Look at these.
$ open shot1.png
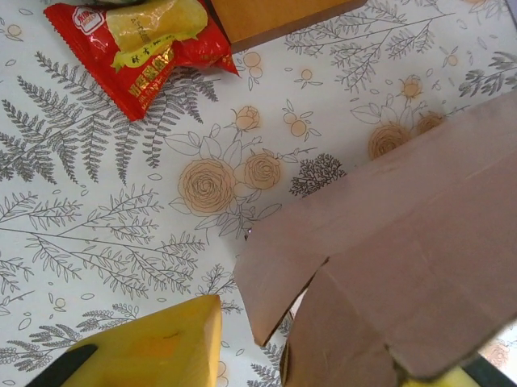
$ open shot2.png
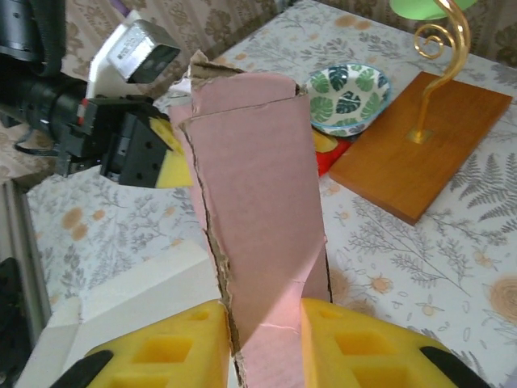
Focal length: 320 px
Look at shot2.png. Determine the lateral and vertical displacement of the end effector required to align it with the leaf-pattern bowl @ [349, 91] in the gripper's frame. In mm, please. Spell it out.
One hundred thirty-two millimetres right; twelve millimetres up
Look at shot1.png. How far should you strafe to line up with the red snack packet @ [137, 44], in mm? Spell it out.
Seventy-seven millimetres left
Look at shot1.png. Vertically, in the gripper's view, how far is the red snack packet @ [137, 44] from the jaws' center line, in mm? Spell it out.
Seventy-one millimetres up
